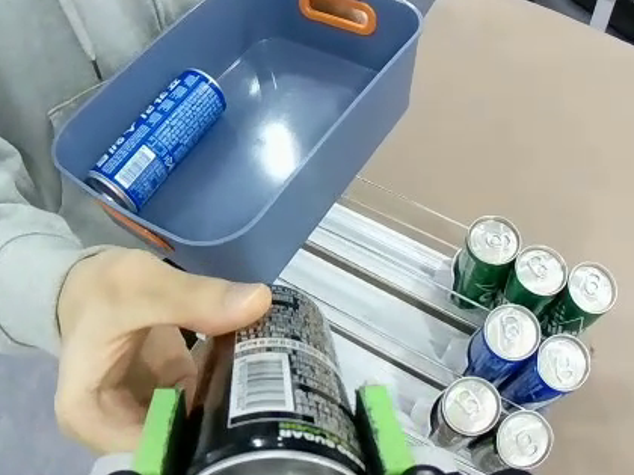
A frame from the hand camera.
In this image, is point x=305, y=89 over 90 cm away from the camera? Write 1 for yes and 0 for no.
0
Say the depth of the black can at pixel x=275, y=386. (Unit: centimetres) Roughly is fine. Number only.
13
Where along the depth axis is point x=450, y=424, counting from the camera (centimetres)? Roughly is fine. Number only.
44
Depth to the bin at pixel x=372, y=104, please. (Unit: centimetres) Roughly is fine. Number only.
40
